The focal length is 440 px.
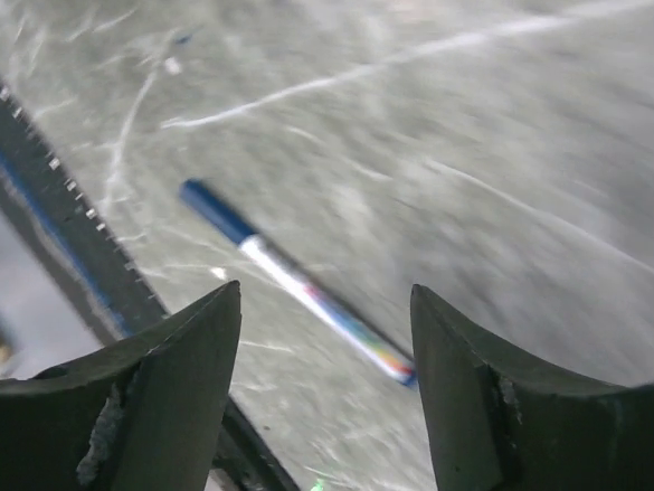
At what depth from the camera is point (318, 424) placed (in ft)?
0.85

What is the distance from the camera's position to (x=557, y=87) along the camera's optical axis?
0.12 m

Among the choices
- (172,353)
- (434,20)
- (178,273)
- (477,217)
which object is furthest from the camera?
(178,273)

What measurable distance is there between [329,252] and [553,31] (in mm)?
116

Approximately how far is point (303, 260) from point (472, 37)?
11.6cm

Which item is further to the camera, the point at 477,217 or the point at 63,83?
the point at 63,83

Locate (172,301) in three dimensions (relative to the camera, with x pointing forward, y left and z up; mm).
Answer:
(283, 98, -36)

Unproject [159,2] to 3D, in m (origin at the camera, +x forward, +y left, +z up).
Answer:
(0.181, 0.069, 0.100)

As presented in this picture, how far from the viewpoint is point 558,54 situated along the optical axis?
117 millimetres

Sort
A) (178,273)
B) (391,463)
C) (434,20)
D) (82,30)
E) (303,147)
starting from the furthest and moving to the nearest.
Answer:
(178,273)
(391,463)
(82,30)
(303,147)
(434,20)

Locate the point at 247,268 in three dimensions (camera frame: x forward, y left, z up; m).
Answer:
(0.228, 0.041, -0.012)

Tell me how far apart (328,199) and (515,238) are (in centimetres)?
7.4

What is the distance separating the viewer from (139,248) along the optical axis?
10.86 inches

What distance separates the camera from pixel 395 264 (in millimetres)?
178

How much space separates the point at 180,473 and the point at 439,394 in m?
0.06

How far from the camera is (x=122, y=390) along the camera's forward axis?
0.238 feet

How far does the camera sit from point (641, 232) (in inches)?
4.93

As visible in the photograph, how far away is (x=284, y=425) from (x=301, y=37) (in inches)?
8.90

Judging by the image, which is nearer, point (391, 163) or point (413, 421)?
point (391, 163)

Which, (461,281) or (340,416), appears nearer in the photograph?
(461,281)

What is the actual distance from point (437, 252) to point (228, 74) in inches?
4.34

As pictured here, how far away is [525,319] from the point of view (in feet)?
0.52

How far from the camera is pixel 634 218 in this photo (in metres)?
0.12
